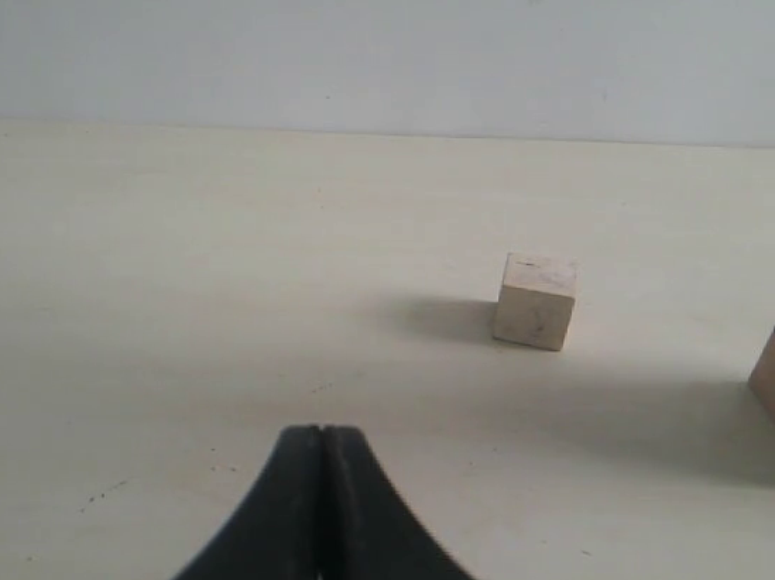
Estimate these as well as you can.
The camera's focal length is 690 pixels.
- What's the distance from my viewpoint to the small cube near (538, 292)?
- The small cube near (538, 292) sits about 39.2 cm away.
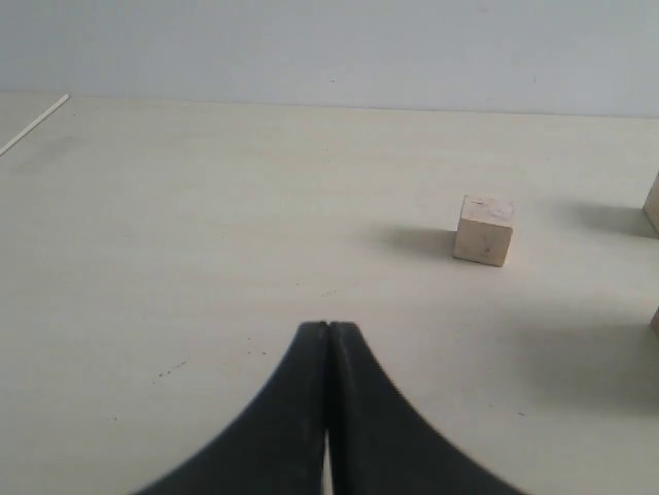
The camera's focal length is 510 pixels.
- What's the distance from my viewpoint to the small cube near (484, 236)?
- The small cube near (484, 236) sits about 39.8 cm away.
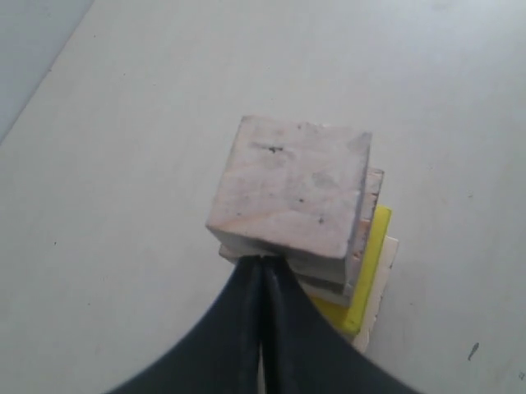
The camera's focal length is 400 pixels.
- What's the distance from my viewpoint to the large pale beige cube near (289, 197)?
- The large pale beige cube near (289, 197) sits about 10.8 cm away.
